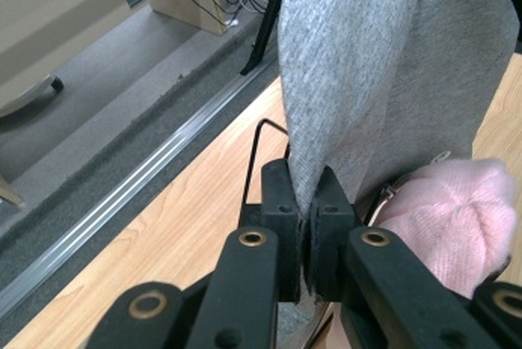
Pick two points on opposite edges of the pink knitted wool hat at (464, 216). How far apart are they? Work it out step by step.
Actual span ≈ 6.1 cm
Edge pixels: (413, 173), (508, 253)
Apparent span = √((508 − 413)² + (253 − 173)²) = 124 px
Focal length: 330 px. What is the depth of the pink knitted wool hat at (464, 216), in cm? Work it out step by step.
Distance = focal length × actual span / apparent span = 330 × 6.1 / 124 = 16.2 cm
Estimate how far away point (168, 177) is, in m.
1.183
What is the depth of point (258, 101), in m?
0.481
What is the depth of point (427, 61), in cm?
14.6
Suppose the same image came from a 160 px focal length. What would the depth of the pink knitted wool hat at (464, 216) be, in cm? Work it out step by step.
Distance = focal length × actual span / apparent span = 160 × 6.1 / 124 = 7.9 cm
